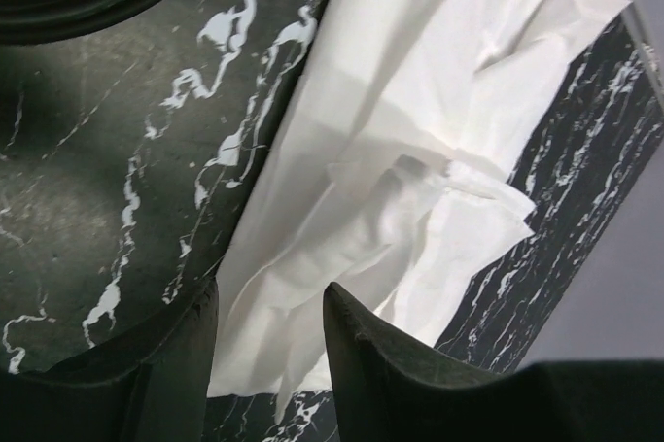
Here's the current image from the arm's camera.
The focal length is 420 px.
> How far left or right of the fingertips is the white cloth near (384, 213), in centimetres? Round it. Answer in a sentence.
To be in line with the white cloth near (384, 213), the fingertips should slide 6 centimetres right.
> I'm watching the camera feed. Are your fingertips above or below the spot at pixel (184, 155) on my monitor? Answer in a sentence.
In the photo, the fingertips are below the spot at pixel (184, 155).
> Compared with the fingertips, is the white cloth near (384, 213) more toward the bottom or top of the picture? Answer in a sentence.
The white cloth near (384, 213) is closer to the top edge than the fingertips.
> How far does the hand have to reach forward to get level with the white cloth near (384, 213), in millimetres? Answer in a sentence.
The approach depth from the fingertips to the white cloth near (384, 213) is about 61 millimetres.
